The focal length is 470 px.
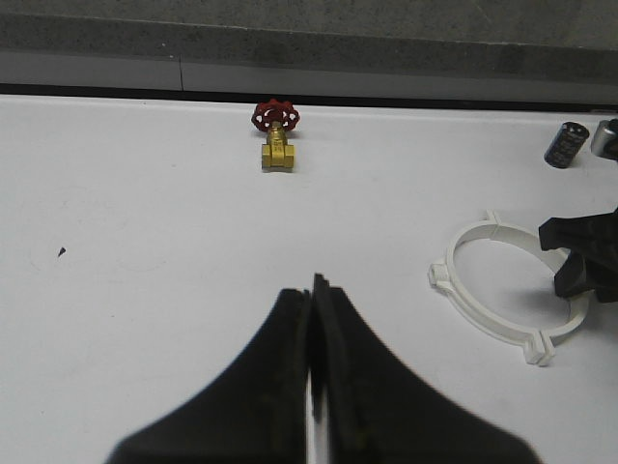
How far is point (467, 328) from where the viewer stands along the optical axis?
38.9cm

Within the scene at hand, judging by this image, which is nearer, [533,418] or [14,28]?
[533,418]

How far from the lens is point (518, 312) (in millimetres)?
404

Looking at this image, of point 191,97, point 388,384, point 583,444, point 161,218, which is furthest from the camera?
point 191,97

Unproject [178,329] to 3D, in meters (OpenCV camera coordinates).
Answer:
(-0.101, 0.091, 0.364)

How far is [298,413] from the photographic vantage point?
6.8 cm

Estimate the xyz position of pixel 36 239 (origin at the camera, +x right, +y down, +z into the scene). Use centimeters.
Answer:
(-23.5, 2.5, 41.0)

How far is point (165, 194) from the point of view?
1.512 feet

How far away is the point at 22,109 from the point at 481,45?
51.9cm

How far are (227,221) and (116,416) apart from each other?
186 mm

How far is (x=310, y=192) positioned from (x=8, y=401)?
299mm

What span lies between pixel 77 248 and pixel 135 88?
0.24m

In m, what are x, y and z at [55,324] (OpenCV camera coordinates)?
(-0.191, 0.085, 0.358)

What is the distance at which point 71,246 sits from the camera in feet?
1.34

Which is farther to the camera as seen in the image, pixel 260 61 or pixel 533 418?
pixel 260 61

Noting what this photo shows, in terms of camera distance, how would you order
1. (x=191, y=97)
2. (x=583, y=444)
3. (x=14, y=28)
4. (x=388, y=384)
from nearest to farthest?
(x=388, y=384) → (x=583, y=444) → (x=14, y=28) → (x=191, y=97)

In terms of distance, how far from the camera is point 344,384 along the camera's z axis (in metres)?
0.07

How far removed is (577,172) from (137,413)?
50.2 centimetres

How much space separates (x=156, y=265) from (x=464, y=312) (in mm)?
262

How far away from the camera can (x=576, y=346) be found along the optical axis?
1.265 ft

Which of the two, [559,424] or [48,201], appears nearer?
[559,424]

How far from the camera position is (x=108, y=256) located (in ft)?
1.33

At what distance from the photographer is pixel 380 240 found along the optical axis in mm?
447
